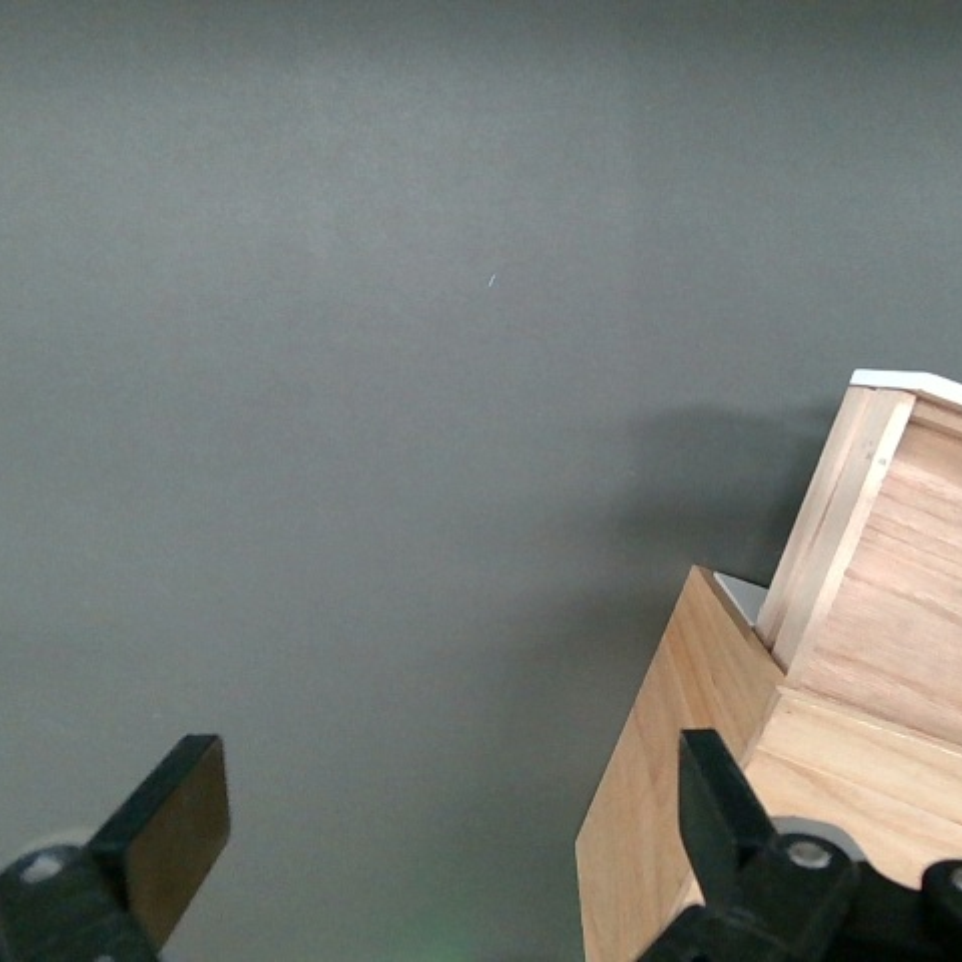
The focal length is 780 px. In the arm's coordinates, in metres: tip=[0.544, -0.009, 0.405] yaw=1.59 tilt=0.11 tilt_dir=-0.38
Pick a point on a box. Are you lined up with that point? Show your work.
Box: at (660, 840)
Spot straight below the gripper: (514, 468)
Gap right in the picture ≈ 0.088 m
Gap up in the picture ≈ -0.206 m
Picture right, in the arm's axes = (cos(yaw), sin(yaw)) = (cos(1.59), sin(1.59)) = (-0.019, 1.000)
Picture up, in the arm's axes = (-sin(yaw), cos(yaw)) = (-1.000, -0.019)
Move = gap right × picture right + gap up × picture up = 0.088 × (-0.019, 1.000) + (-0.206) × (-1.000, -0.019) = (0.204, 0.092) m
Target = tip + move = (0.544, -0.009) + (0.204, 0.092) = (0.748, 0.083) m
Length of the move = √(0.204² + 0.092²) = 0.224 m
Lined up (within 0.02 m)? 0.224 ≥ 0.02, so no
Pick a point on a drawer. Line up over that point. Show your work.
Drawer: at (942, 602)
Spot straight below the gripper: (514, 468)
Gap right in the picture ≈ 0.256 m
Gap up in the picture ≈ -0.064 m
Picture right, in the arm's axes = (cos(yaw), sin(yaw)) = (cos(1.59), sin(1.59)) = (-0.019, 1.000)
Picture up, in the arm's axes = (-sin(yaw), cos(yaw)) = (-1.000, -0.019)
Move = gap right × picture right + gap up × picture up = 0.256 × (-0.019, 1.000) + (-0.064) × (-1.000, -0.019) = (0.059, 0.257) m
Target = tip + move = (0.544, -0.009) + (0.059, 0.257) = (0.603, 0.248) m
Length of the move = √(0.059² + 0.257²) = 0.264 m
Lined up before the move (within 0.02 m)? 0.264 ≥ 0.02, so no
